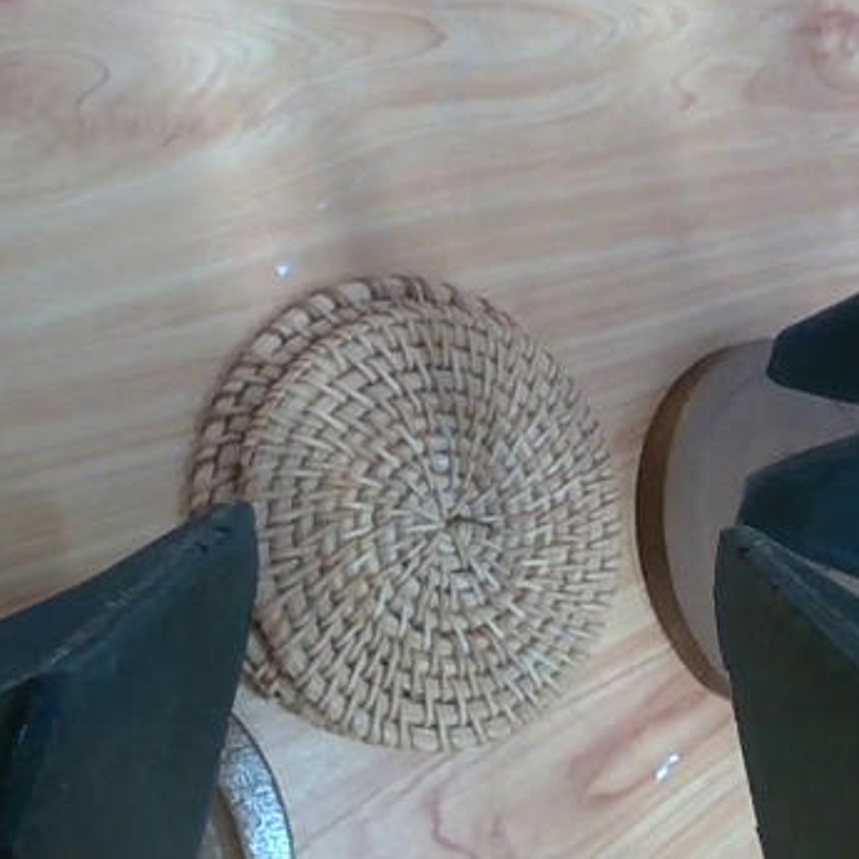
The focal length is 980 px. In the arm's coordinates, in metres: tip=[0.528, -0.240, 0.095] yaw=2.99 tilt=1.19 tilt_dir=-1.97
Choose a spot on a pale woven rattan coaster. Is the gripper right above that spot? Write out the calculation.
Pale woven rattan coaster: pixel (417, 456)
Going straight down, the gripper lands at: (325, 562)
Offset right in the image ≈ 0.019 m
Offset up in the image ≈ 0.025 m
Image right, in the arm's axes = (cos(yaw), sin(yaw)) = (cos(2.99), sin(2.99)) = (-0.989, 0.151)
Image up, in the arm's axes = (-sin(yaw), cos(yaw)) = (-0.151, -0.989)
Move = offset right * image right + offset up * image up = 0.019 * (-0.989, 0.151) + 0.025 * (-0.151, -0.989) = (-0.023, -0.022) m
New position = tip + move = (0.528, -0.240) + (-0.023, -0.022) = (0.505, -0.262) m
Distance to move = sqrt((-0.023)^2 + (-0.022)^2) = 0.032 m
Lined up (within 0.02 m)? 0.032 >= 0.02, so no
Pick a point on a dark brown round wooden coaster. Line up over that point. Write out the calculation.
Dark brown round wooden coaster: pixel (723, 424)
Going straight down, the gripper lands at: (325, 562)
Offset right in the image ≈ 0.119 m
Offset up in the image ≈ 0.049 m
Image right, in the arm's axes = (cos(yaw), sin(yaw)) = (cos(2.99), sin(2.99)) = (-0.989, 0.151)
Image up, in the arm's axes = (-sin(yaw), cos(yaw)) = (-0.151, -0.989)
Move = offset right * image right + offset up * image up = 0.119 * (-0.989, 0.151) + 0.049 * (-0.151, -0.989) = (-0.125, -0.030) m
New position = tip + move = (0.528, -0.240) + (-0.125, -0.030) = (0.403, -0.270) m
Distance to move = sqrt((-0.125)^2 + (-0.030)^2) = 0.129 m
Lined up already (within 0.02 m)? 0.129 >= 0.02, so no
